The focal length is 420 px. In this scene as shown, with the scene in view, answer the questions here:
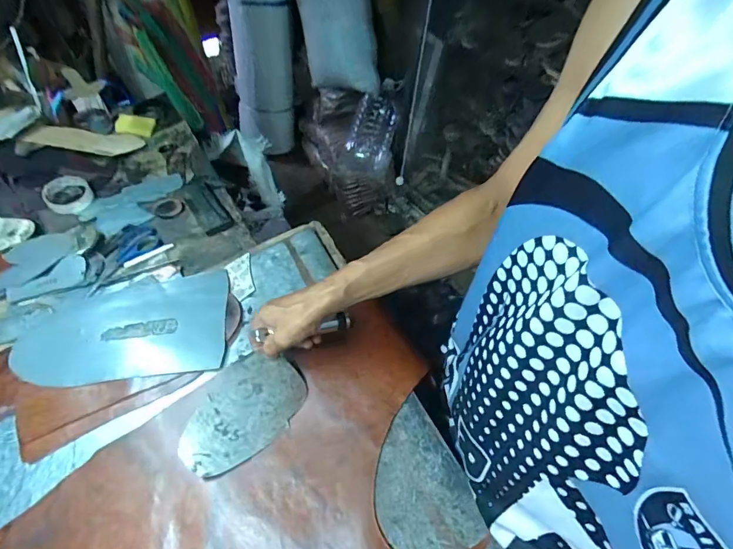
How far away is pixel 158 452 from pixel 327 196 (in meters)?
1.483

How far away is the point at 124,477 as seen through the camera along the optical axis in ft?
1.653

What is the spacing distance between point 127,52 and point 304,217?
34.49 inches

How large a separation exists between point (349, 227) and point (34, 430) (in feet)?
4.891

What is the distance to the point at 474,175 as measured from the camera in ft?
6.452

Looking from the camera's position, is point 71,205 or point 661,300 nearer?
point 661,300

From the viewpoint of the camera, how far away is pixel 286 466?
49.4 centimetres

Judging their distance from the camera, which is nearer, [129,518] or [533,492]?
[533,492]

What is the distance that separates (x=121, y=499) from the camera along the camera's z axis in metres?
0.489

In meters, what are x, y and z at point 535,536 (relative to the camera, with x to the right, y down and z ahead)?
(0.152, 0.235, 0.373)

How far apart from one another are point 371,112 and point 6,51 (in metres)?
1.202

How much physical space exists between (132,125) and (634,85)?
1086 mm

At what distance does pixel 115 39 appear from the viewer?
1.012 m

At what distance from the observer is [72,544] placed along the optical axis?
0.465 meters

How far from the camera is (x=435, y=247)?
0.462 meters

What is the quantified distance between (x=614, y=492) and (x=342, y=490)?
294 mm

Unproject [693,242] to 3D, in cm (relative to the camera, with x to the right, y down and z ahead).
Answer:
(14.9, -1.5, 19.0)

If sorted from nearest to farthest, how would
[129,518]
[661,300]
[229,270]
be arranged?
[661,300] < [129,518] < [229,270]

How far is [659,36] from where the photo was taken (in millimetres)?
212

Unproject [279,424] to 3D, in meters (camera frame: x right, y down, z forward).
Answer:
(-0.109, 0.188, 0.520)

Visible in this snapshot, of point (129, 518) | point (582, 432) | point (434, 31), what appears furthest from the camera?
point (434, 31)

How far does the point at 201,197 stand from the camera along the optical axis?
82.6cm

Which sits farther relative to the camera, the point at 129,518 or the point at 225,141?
the point at 225,141
